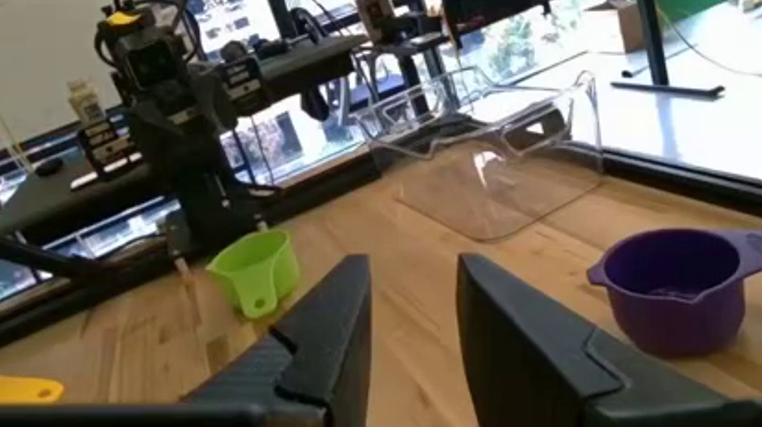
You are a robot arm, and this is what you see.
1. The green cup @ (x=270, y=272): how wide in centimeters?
7.3cm
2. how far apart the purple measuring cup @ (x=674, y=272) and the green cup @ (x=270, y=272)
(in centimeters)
33.1cm
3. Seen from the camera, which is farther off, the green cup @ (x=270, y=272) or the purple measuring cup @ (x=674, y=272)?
The green cup
